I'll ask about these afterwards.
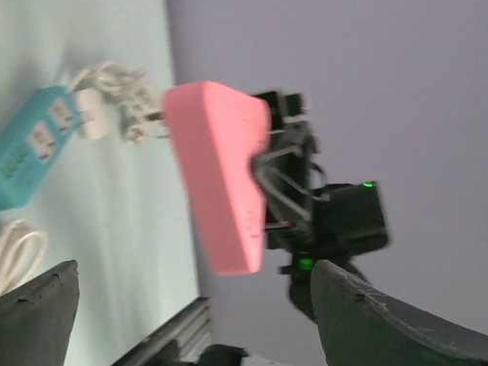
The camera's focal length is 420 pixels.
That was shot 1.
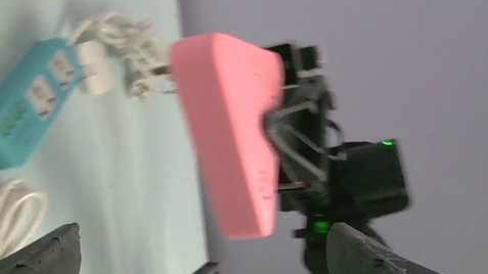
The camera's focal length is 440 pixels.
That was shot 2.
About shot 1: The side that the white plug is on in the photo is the left.
